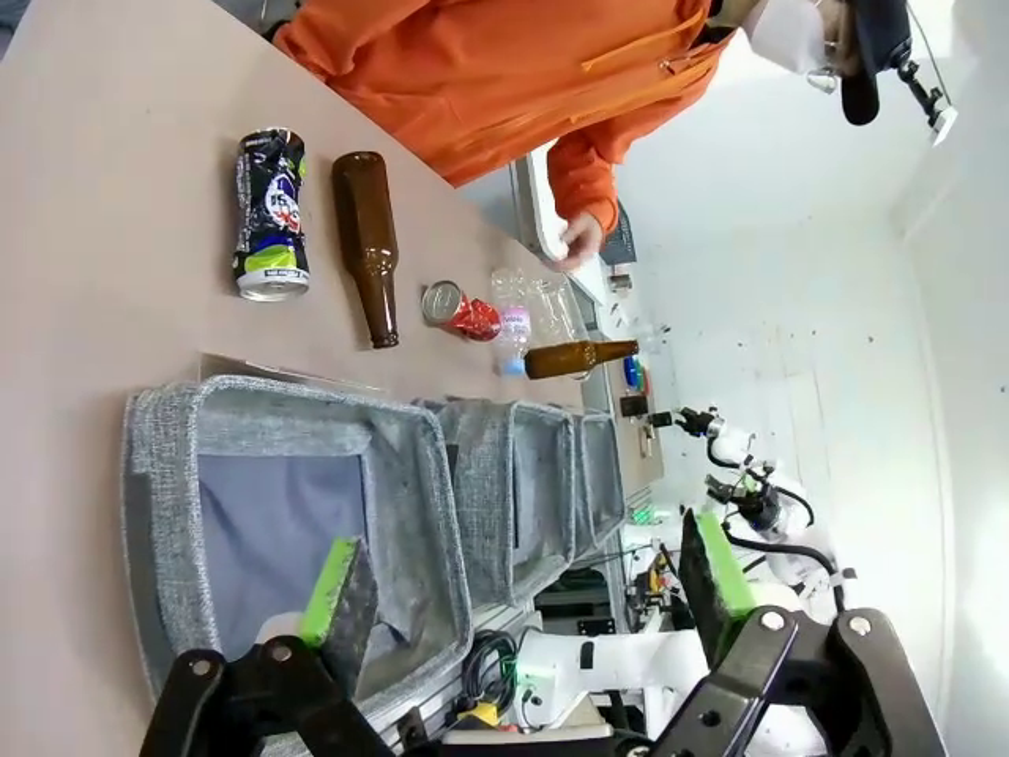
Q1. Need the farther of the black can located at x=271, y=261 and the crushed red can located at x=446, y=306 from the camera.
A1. The more distant is the crushed red can.

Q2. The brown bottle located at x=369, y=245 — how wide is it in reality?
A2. Best guess: 5 centimetres.

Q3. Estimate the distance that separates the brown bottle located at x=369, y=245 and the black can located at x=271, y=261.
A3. My estimate is 14 centimetres.

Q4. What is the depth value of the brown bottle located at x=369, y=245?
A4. I'd say 51 centimetres.

